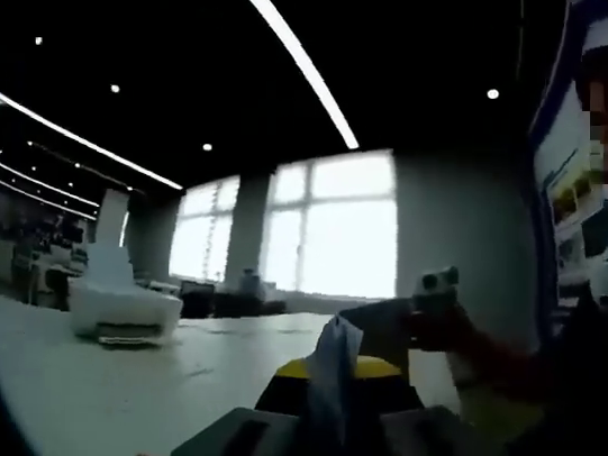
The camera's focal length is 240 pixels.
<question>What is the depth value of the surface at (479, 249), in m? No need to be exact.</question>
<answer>Around 1.9 meters.</answer>
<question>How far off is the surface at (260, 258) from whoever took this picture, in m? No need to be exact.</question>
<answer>Around 3.1 meters.</answer>
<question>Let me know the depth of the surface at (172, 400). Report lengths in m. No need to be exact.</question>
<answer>Around 0.3 meters.</answer>
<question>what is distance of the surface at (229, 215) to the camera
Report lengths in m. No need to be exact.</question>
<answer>Around 3.7 meters.</answer>
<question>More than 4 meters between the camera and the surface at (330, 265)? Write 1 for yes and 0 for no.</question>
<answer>0</answer>
